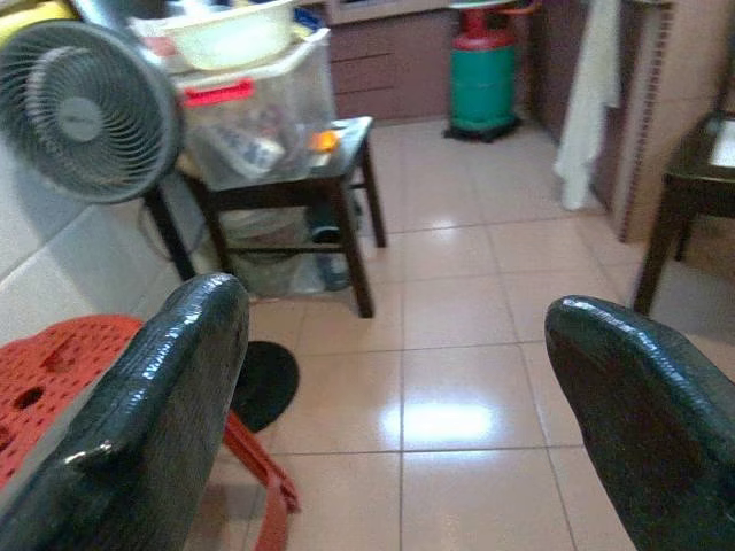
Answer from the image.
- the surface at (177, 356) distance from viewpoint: 0.067 metres
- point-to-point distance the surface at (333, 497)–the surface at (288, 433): 0.177 metres
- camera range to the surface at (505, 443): 0.904 metres
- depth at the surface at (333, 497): 0.870 metres
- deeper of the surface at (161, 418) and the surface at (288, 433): the surface at (288, 433)
